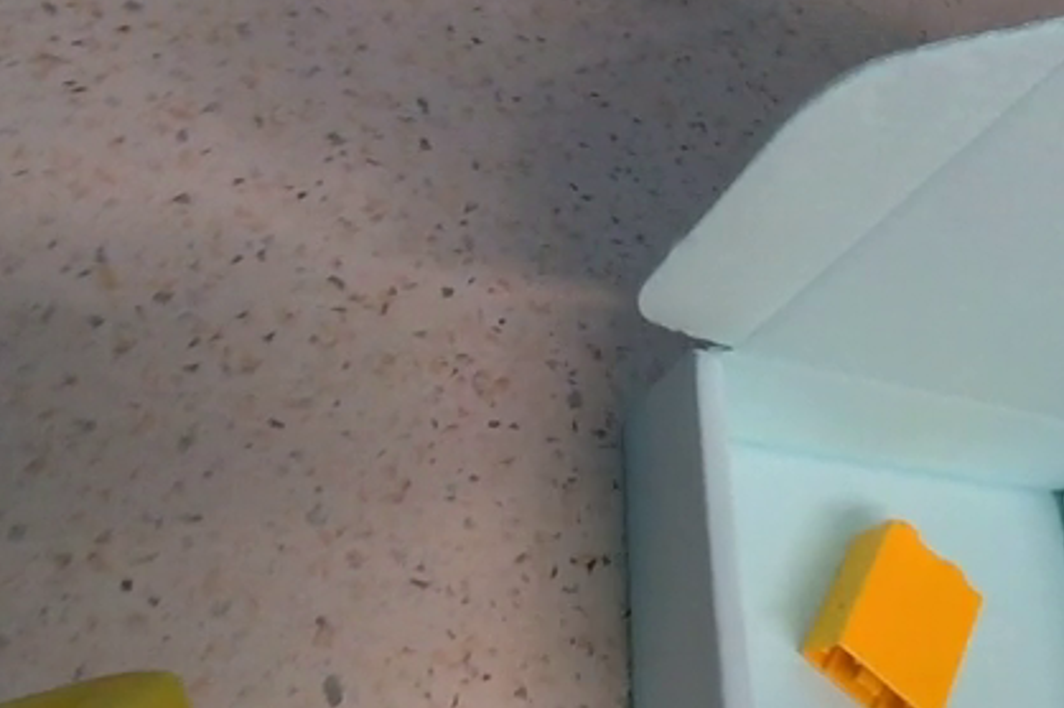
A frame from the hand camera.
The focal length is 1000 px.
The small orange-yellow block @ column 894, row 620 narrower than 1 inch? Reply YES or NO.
NO.
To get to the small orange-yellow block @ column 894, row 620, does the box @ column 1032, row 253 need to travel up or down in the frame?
Down.
